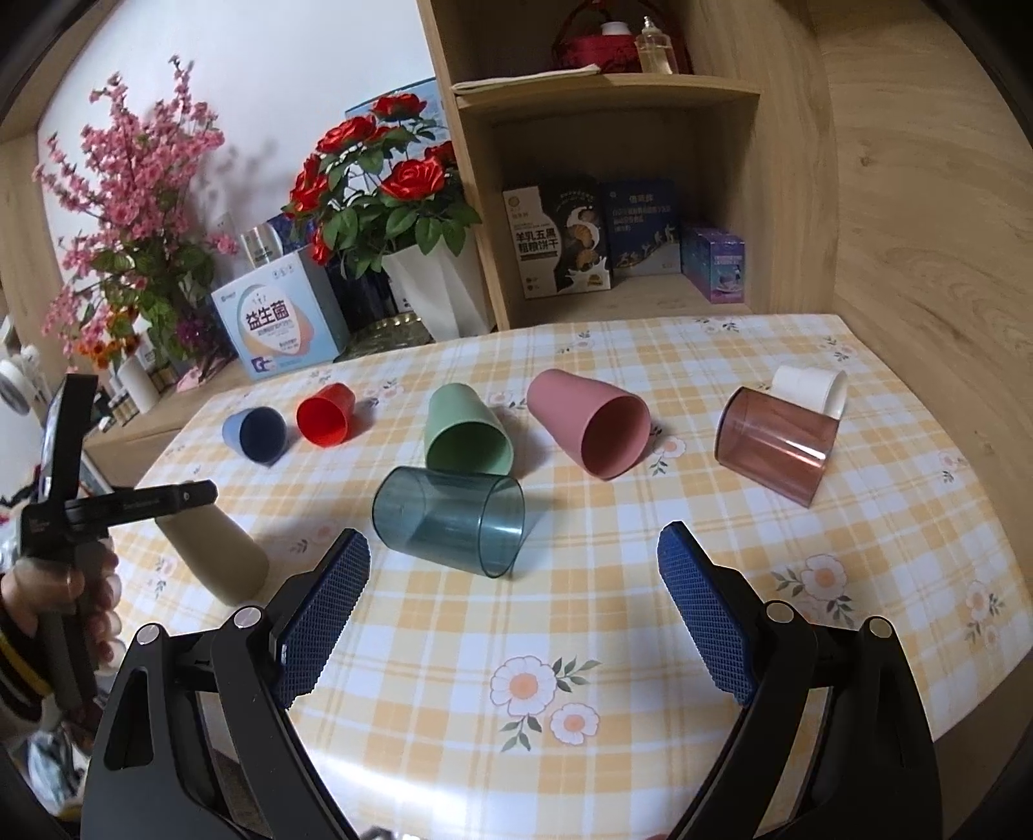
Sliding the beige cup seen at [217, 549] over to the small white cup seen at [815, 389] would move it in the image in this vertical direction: up.
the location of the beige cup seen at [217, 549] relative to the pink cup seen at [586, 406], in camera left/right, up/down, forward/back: 11.8in left, 4.6in down and 1.6in back
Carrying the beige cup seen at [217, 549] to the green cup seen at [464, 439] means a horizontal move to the right in the frame.
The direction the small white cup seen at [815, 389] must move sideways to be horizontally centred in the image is left.
